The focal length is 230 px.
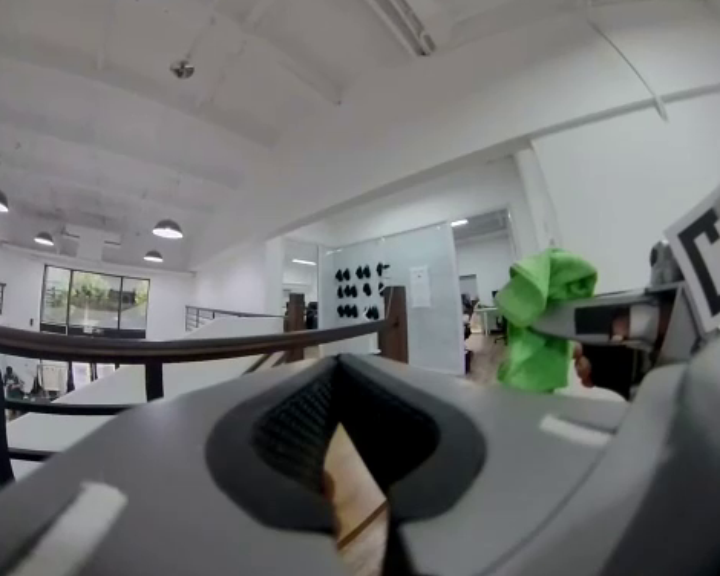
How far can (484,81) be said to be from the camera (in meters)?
1.28

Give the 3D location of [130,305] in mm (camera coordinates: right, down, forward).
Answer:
(-5885, 748, 4368)

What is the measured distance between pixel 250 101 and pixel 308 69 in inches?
34.76

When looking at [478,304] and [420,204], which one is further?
[478,304]

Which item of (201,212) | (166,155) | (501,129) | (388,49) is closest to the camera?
(501,129)

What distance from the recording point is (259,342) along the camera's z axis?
2.998ft

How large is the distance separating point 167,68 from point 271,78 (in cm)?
123.6

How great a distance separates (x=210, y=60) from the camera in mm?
1356

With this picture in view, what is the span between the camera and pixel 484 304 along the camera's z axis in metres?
5.10

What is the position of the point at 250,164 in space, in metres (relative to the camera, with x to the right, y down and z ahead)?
(-1.861, -2.083, 3.267)

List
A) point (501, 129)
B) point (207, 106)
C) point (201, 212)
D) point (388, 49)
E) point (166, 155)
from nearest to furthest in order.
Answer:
point (501, 129), point (388, 49), point (207, 106), point (166, 155), point (201, 212)

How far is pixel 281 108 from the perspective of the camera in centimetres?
230.1

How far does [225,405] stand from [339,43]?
9.572ft

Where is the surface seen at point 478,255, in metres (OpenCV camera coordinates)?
(2.716, -0.677, 5.003)

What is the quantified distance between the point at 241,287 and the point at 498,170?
15.725 feet

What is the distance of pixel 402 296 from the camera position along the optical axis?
1933 millimetres

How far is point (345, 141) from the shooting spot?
7.076 ft

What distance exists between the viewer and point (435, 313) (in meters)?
3.70

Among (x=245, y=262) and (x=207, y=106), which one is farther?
(x=245, y=262)

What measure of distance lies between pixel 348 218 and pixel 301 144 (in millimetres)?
2097

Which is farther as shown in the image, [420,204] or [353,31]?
[420,204]

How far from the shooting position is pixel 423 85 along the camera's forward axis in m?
1.59

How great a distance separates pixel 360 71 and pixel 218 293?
483.3 cm
